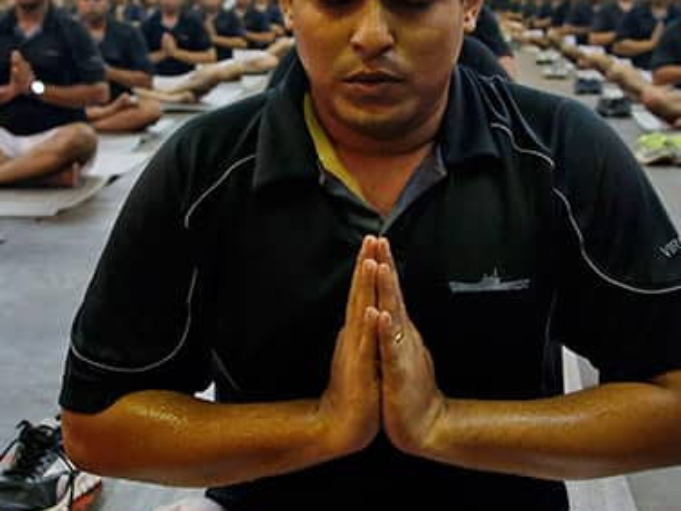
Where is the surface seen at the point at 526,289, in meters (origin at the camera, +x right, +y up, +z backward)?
(0.24, -0.04, -1.89)

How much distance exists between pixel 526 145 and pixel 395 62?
9.3 inches

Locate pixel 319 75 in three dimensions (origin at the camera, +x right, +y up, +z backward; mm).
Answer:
(-26, 228, -1849)

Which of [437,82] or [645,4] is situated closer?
[437,82]

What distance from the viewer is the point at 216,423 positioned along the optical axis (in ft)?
5.96

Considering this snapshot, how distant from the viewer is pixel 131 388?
1882mm

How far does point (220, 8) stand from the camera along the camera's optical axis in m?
15.9

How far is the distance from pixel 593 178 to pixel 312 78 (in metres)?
0.39

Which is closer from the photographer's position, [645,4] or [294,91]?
[294,91]

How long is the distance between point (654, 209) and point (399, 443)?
0.47 m

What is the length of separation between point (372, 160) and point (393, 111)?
0.12m

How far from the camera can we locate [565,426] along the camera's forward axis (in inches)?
71.0

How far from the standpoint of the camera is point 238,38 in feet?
49.2

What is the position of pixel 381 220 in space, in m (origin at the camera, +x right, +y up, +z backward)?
(0.05, 0.05, -1.88)

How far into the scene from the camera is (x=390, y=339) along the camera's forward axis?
1.72 meters

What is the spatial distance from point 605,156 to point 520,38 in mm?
22933

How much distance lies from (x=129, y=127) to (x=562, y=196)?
7.93 meters

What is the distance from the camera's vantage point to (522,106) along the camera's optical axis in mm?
1988

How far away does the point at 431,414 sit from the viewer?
69.1 inches

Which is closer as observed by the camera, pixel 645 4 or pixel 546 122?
pixel 546 122

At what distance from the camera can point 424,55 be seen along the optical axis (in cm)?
182
